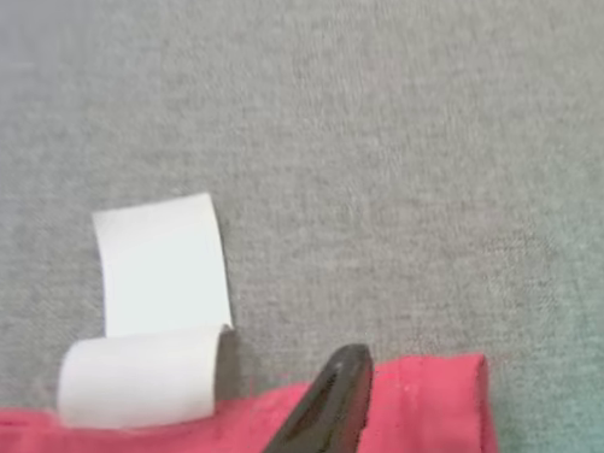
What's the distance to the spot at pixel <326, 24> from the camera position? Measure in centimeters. About 18.8 cm.
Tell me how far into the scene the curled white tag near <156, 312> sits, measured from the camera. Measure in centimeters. Approximately 14.2 cm.
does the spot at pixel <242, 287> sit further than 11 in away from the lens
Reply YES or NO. NO
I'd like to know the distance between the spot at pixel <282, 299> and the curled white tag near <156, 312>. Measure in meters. Best guess: 0.027 m.
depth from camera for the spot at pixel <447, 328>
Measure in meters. Maybe 0.128 m.
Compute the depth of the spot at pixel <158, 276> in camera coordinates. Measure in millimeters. Roughly 146 mm from the viewpoint.
